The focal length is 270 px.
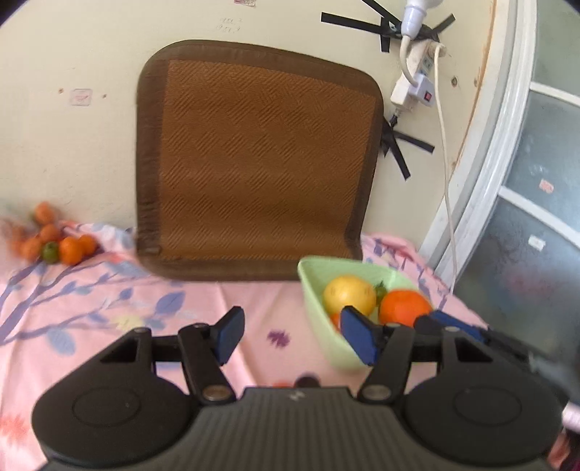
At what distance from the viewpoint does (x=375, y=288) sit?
0.39 m

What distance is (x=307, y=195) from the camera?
0.43 m

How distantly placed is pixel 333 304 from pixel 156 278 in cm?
22.3

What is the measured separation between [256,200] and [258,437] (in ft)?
1.25

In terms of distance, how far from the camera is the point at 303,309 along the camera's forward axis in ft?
1.11

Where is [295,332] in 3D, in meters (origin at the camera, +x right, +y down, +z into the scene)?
(-0.001, 0.094, 0.299)

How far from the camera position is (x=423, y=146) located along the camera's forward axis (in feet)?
1.62

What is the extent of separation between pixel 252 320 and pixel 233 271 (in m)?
0.09

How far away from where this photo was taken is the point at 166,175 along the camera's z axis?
1.113 feet

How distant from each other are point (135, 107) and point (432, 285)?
24.06 inches

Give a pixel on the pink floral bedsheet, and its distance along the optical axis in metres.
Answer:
[109, 308], 0.237 metres

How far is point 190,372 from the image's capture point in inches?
2.65

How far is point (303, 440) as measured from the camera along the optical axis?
4.4 cm

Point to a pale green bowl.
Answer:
(326, 348)

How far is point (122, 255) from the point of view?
0.33 m

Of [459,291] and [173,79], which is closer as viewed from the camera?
[173,79]

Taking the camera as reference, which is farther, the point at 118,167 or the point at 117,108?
the point at 118,167

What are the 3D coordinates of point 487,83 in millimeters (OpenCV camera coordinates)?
(464, -406, 438)

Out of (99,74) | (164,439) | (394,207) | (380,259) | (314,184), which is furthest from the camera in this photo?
(394,207)
